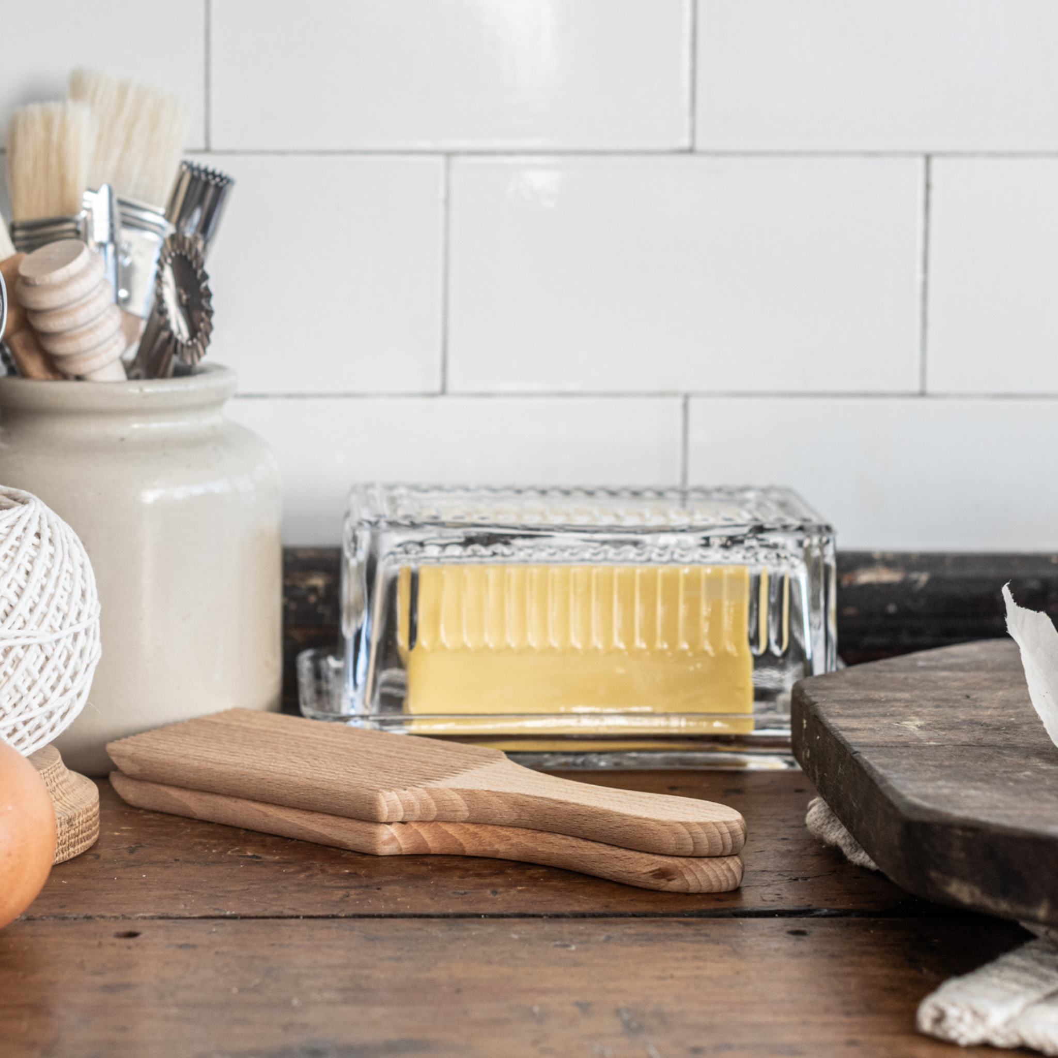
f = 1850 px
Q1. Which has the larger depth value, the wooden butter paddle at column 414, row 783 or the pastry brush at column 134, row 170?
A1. The pastry brush.

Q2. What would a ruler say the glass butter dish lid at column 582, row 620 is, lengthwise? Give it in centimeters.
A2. Around 18.1 centimeters.

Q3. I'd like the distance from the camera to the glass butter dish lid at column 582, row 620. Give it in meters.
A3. Around 0.625 meters.

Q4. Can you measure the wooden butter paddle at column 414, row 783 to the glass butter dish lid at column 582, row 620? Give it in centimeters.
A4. Around 10.2 centimeters.

